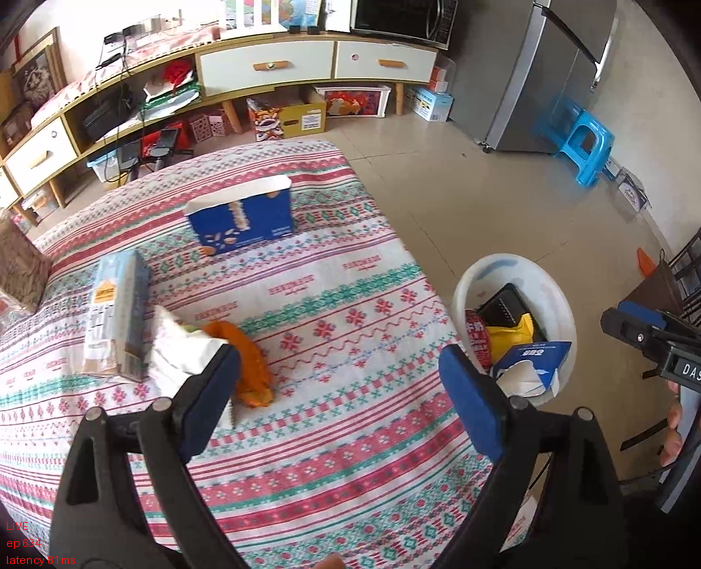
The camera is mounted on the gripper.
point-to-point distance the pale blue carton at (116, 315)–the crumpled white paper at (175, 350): 2.8 inches
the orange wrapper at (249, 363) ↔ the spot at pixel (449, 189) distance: 34.5 inches
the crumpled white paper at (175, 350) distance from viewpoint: 6.2 inches
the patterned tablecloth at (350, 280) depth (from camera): 9.5 inches
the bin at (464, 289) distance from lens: 10.3 inches
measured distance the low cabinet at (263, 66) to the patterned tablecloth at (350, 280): 34.8 inches
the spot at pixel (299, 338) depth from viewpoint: 8.1 inches
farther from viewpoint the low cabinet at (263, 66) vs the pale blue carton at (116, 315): the low cabinet
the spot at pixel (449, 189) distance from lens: 33.1 inches
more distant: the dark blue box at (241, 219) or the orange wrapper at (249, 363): the dark blue box
